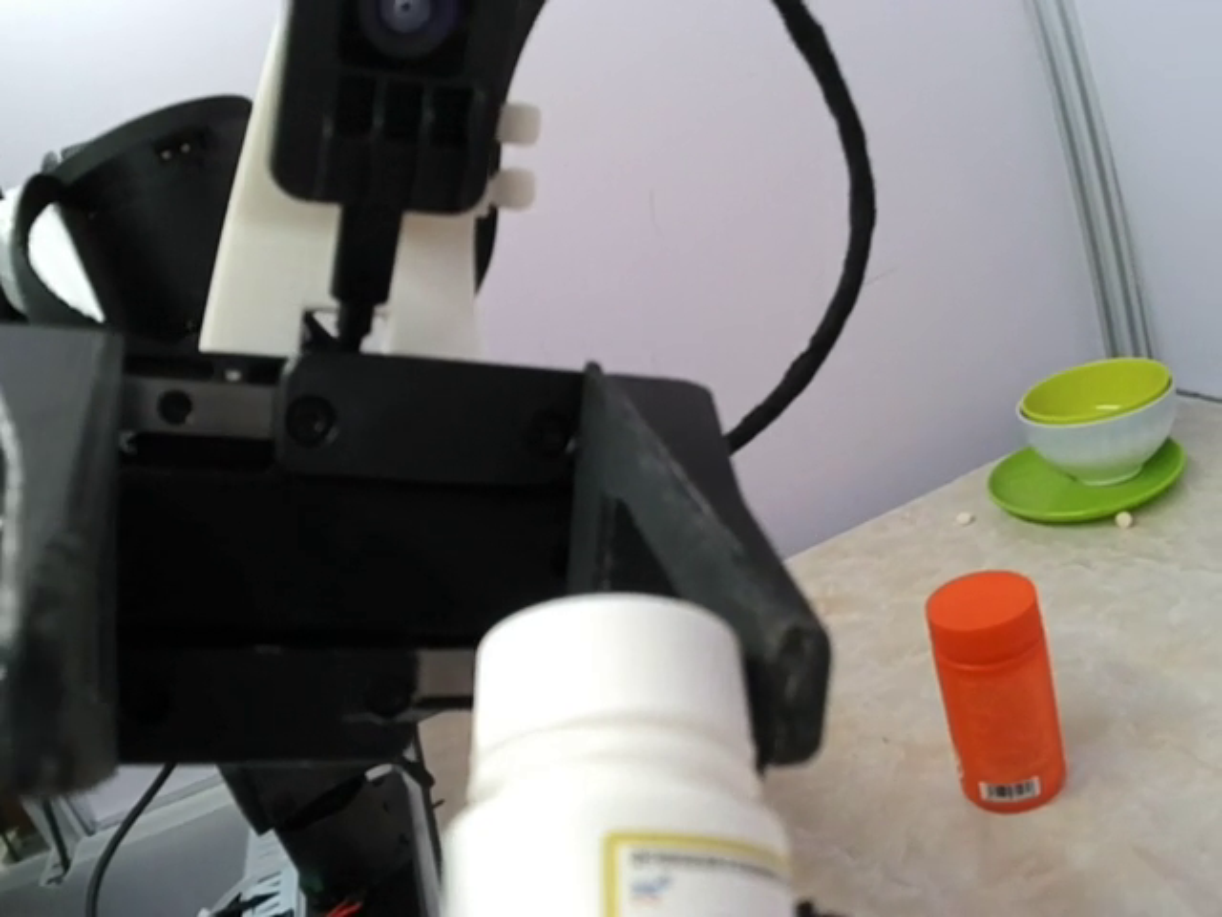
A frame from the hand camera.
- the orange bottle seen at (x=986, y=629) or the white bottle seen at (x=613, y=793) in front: white bottle
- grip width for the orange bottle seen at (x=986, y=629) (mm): 51
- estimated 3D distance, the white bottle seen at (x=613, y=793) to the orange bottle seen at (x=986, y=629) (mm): 361
